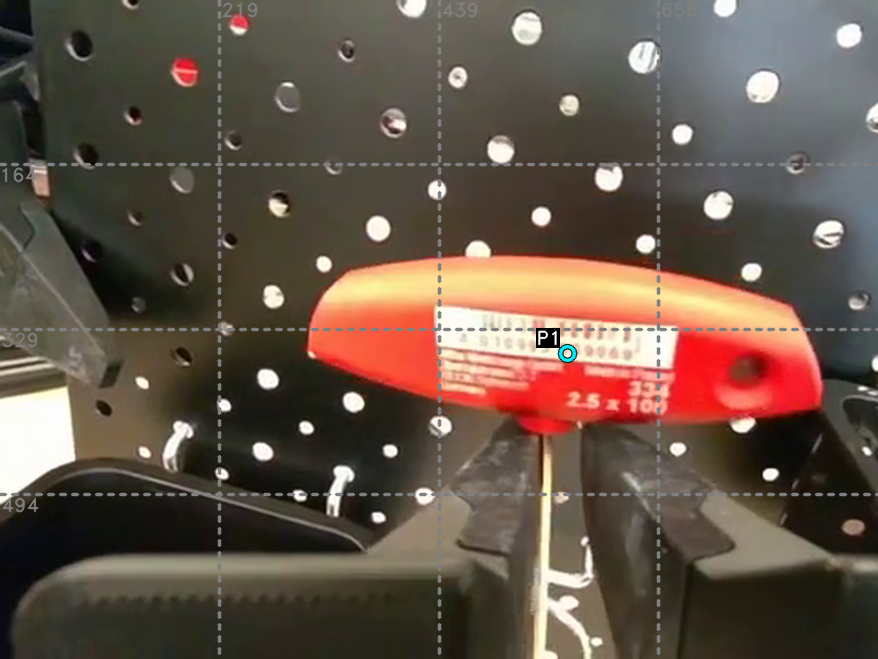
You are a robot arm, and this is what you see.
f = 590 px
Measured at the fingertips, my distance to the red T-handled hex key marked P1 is two centimetres.
